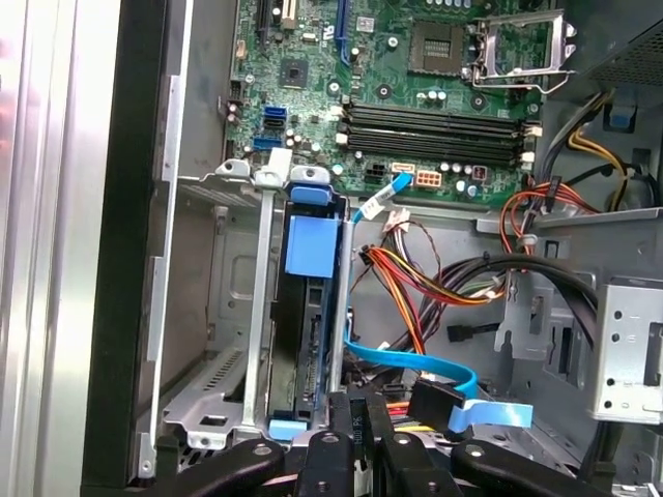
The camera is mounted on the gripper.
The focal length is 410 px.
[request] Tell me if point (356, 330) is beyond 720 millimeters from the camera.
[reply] no
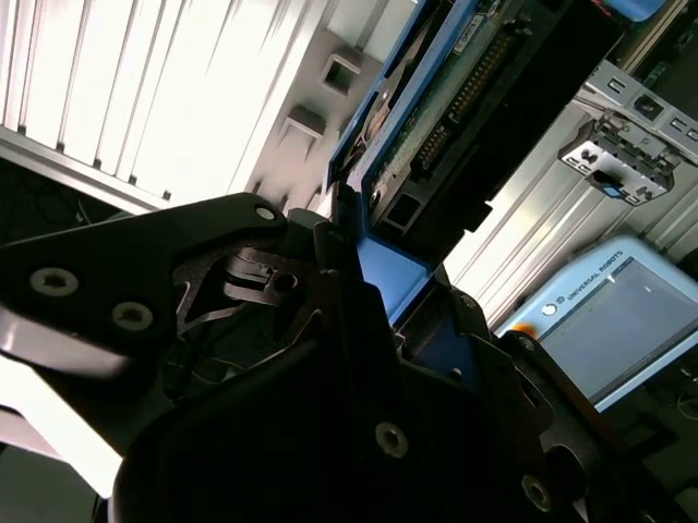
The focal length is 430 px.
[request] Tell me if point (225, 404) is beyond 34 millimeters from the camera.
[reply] yes
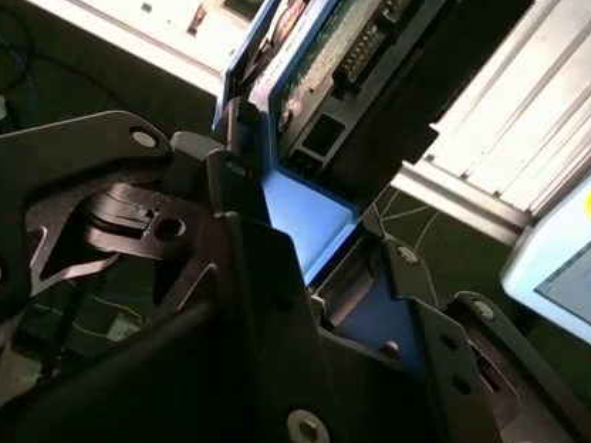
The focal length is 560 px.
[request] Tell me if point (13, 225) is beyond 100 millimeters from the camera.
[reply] no
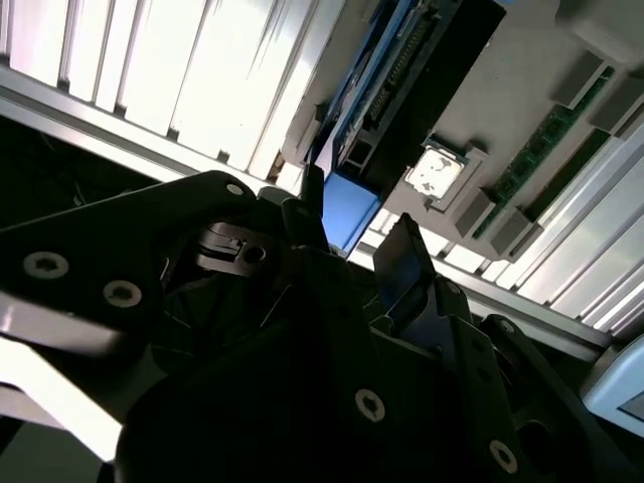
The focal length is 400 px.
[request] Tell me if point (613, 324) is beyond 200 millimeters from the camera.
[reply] yes
